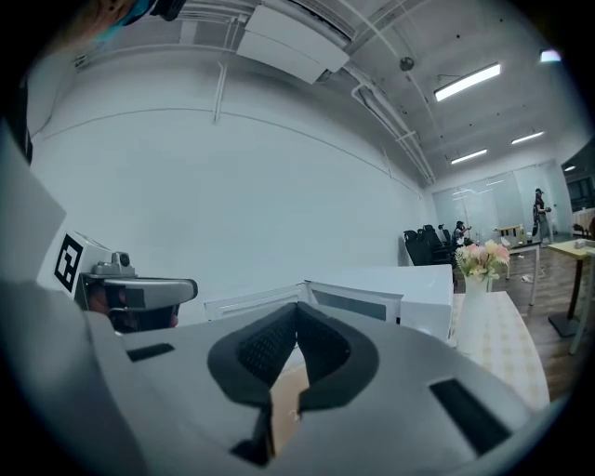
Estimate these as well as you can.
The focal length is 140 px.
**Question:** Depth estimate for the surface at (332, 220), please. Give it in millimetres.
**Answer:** 1137

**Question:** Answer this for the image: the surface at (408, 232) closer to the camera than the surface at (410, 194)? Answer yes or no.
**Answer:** yes

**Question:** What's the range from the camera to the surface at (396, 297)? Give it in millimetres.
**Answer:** 249

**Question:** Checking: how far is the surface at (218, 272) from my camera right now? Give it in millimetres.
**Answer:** 652

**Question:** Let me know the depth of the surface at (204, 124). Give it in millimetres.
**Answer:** 671

